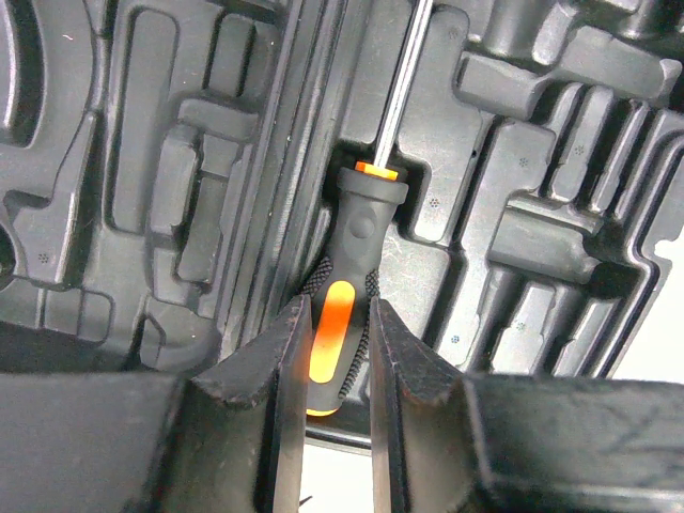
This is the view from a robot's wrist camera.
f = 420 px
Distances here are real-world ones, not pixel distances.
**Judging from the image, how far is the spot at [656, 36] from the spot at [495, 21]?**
about 62 millimeters

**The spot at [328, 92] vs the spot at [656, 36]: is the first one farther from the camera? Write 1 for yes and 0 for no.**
0

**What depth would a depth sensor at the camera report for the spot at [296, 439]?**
about 115 millimeters

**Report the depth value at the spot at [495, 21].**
about 148 millimeters

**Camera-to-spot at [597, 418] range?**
about 32 millimeters

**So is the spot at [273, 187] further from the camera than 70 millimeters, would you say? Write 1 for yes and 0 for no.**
1

